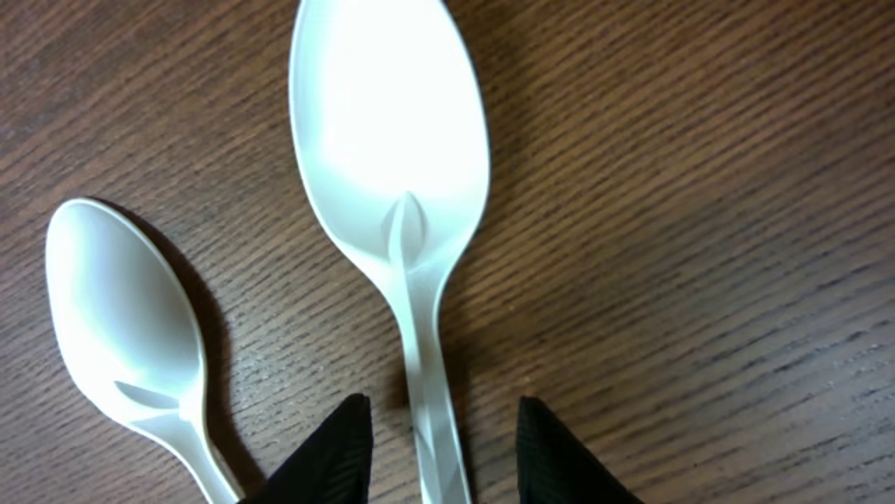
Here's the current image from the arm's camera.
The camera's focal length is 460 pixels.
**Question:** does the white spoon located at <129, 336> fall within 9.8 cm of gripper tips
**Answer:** yes

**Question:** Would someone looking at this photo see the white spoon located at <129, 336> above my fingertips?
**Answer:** yes

